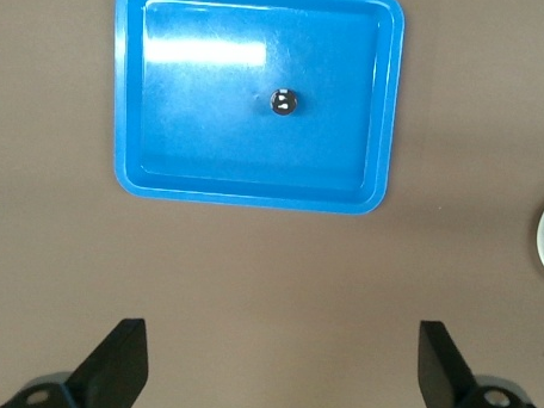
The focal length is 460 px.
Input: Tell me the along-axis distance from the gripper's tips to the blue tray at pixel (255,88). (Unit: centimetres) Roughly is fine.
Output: about 42 centimetres
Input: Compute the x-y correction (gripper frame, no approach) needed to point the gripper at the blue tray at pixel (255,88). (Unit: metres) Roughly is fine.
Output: 0.06 metres to the left; 0.13 metres up
